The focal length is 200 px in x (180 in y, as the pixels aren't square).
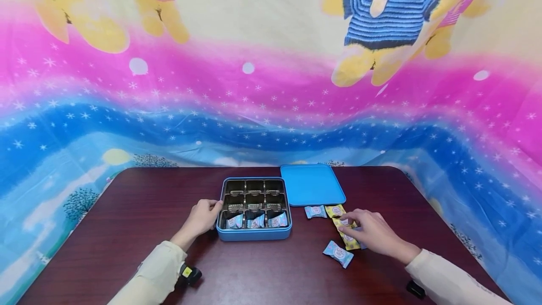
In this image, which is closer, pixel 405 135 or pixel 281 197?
pixel 281 197

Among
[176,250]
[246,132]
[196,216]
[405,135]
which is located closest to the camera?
[176,250]

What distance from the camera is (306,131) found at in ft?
1.864

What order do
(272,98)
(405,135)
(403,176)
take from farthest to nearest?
(403,176) → (405,135) → (272,98)

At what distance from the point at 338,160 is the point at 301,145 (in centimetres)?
18.9

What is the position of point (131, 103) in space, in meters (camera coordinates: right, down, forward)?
(-0.326, -0.131, 0.478)

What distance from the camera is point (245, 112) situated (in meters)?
0.522

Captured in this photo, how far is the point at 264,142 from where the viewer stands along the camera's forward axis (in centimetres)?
60.5

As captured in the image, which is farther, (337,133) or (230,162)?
(230,162)

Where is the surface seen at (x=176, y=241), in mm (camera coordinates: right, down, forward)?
(-178, 192, 388)

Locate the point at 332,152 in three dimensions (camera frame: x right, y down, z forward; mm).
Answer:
(233, -1, 713)

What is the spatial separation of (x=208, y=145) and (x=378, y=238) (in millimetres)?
529

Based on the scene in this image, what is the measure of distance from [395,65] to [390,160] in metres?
0.416

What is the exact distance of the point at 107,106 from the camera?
1.677 ft

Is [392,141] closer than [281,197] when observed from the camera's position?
No

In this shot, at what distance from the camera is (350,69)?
43.1cm

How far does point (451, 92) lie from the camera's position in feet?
1.820

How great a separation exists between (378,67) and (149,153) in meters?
0.674

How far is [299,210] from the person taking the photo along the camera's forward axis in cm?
57.5

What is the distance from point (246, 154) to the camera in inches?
26.58

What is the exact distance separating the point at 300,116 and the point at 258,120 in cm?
11.5

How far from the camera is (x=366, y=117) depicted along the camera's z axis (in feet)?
2.058

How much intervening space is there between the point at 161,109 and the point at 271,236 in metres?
0.458
